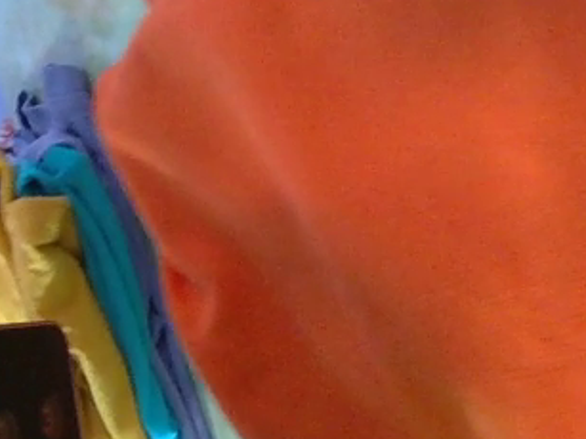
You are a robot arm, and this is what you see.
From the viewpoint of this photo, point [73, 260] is 346 millimetres away.
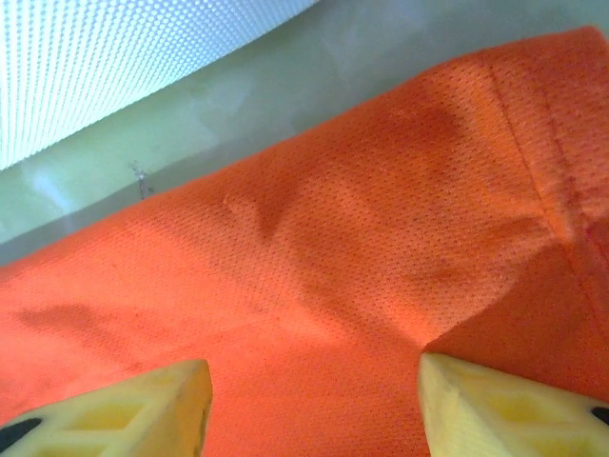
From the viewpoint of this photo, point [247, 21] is 82 millimetres away.
